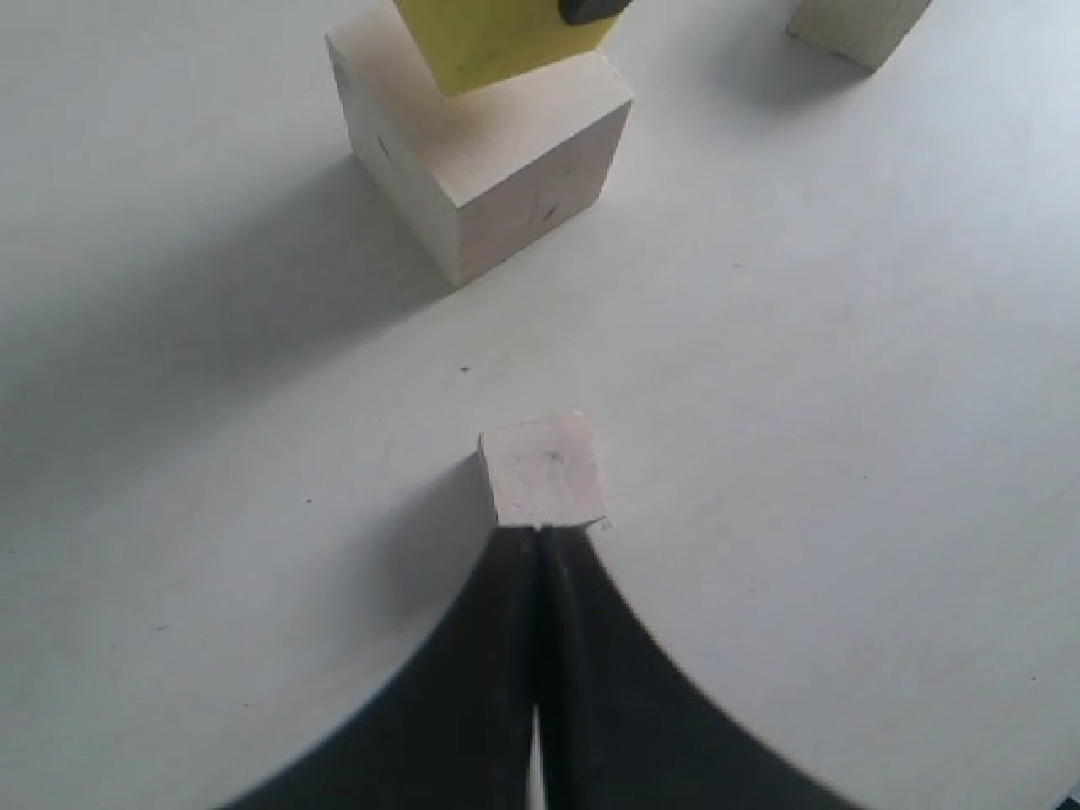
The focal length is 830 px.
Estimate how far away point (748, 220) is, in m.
0.378
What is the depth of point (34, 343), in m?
0.333
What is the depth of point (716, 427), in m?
0.349
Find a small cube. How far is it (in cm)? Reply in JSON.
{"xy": [544, 471], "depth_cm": 29.8}
